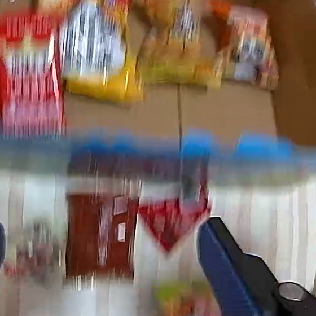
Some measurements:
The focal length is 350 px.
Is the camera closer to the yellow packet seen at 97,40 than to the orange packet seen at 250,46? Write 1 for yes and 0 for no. 1
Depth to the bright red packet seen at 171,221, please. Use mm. Roughly 312 millimetres from the viewpoint.
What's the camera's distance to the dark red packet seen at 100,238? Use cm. About 29.0 centimetres from the camera.
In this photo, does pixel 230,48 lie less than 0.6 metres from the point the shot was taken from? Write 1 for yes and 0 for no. 1
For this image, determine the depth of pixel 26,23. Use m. 0.270 metres.
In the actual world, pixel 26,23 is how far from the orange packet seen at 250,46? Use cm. My estimate is 22.2 centimetres.
